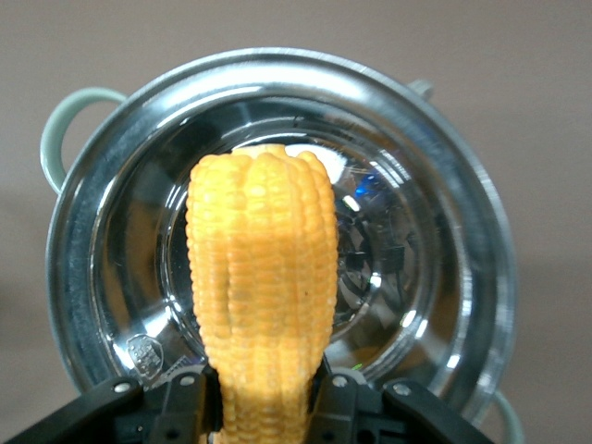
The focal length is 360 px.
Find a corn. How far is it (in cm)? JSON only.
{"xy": [262, 226], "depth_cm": 10.0}
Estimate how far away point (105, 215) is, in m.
0.20
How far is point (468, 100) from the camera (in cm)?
28.1
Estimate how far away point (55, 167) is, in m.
0.20
